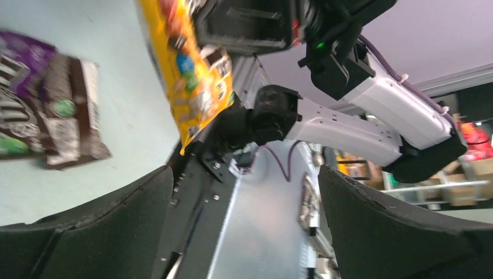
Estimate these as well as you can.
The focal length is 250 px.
Measured against the claw, the purple candy bag at (26,53) lies left.
Measured against the claw, the yellow packet at (194,69) lies left.
The forward distance from the fingertips along the tool axis to the purple candy bag at (26,53) is 4 inches.
In the pointing direction, the distance still to close between the jaws and the yellow packet at (194,69) is 2 inches.
